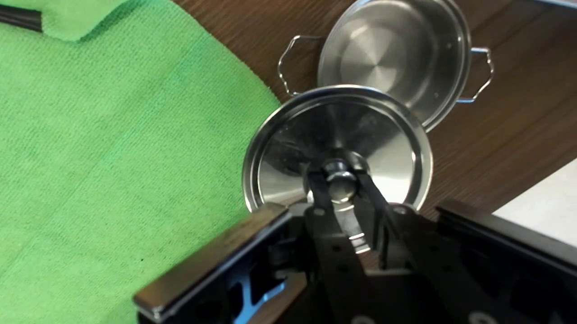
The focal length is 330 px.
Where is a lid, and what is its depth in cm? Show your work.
Position in the image: (343, 123)
Edges: (255, 135), (430, 179)
Size in the image = √((430 − 255)² + (179 − 135)²) = 180 px
True size ≈ 10.0 cm
Depth = focal length × true size ÷ size in the image = 330 × 10.0 ÷ 180 = 18.3 cm
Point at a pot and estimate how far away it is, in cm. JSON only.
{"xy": [397, 50], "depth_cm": 22.1}
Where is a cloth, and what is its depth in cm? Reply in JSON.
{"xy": [135, 106], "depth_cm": 21.9}
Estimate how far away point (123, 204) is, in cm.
24.7
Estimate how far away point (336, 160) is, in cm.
17.2
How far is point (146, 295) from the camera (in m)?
0.085
